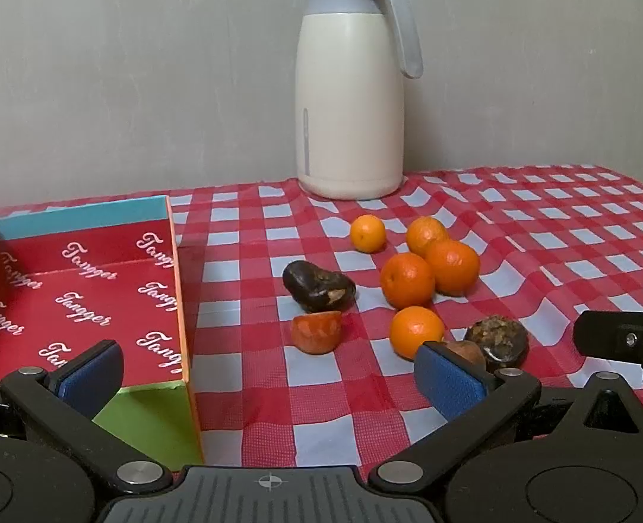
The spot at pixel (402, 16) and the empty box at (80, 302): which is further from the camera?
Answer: spot at pixel (402, 16)
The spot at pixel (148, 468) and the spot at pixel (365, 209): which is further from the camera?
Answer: spot at pixel (365, 209)
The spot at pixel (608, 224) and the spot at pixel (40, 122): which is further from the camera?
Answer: spot at pixel (40, 122)
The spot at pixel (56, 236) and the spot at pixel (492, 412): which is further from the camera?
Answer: spot at pixel (56, 236)
